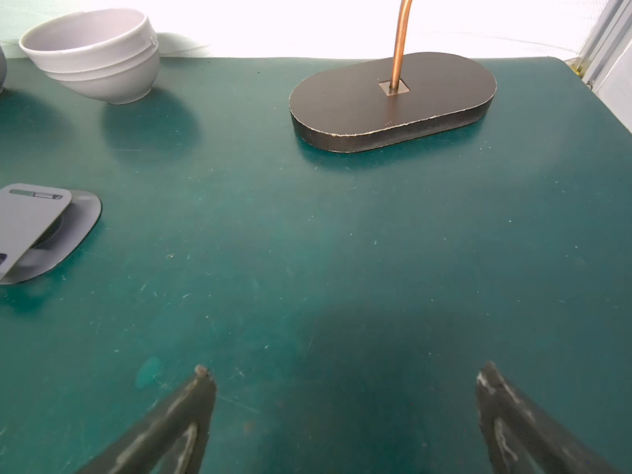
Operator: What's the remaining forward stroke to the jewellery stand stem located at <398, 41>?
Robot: Close to 230 millimetres.
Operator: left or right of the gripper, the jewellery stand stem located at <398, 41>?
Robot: For the jewellery stand stem located at <398, 41>, it's right.
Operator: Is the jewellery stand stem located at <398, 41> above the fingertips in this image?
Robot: Yes.
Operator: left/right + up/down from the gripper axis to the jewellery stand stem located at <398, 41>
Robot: The sideways and vertical offset from the gripper's axis to the jewellery stand stem located at <398, 41> is 45 millimetres to the right and 124 millimetres up.
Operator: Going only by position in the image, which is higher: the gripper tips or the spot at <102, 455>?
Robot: In the image, the gripper tips appear higher than the spot at <102, 455>.
